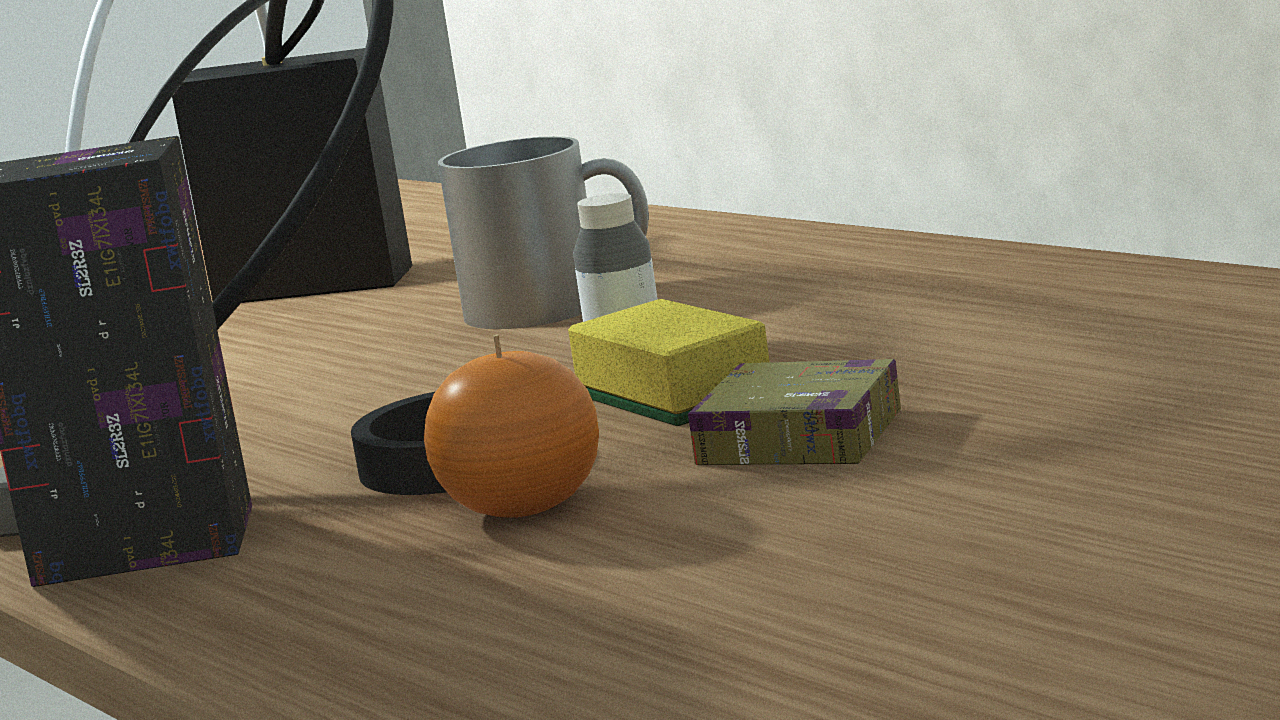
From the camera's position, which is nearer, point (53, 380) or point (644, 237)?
point (53, 380)

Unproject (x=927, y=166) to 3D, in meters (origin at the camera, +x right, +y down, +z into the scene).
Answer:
(0.203, -0.136, 1.524)

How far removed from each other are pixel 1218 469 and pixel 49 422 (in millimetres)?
508

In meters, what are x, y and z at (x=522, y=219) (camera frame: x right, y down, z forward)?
(-0.070, -0.084, 1.290)

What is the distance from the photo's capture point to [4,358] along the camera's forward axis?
37.32 inches

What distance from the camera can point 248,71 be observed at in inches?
56.44

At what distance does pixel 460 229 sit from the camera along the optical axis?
4.290 ft

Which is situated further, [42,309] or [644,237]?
[644,237]

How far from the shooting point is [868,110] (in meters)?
1.553

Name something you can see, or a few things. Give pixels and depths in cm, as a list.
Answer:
- bottle [611, 257]: 118.1 cm
- mug [522, 227]: 129.1 cm

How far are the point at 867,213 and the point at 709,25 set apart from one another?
0.661 ft

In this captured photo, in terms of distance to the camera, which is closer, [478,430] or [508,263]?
[478,430]

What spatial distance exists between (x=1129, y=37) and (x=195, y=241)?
646 mm

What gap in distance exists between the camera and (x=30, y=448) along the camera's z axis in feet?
3.148

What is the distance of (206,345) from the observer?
98.0cm

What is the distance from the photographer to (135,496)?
0.969 meters

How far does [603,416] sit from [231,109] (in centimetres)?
46.1

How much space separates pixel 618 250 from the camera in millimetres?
1182
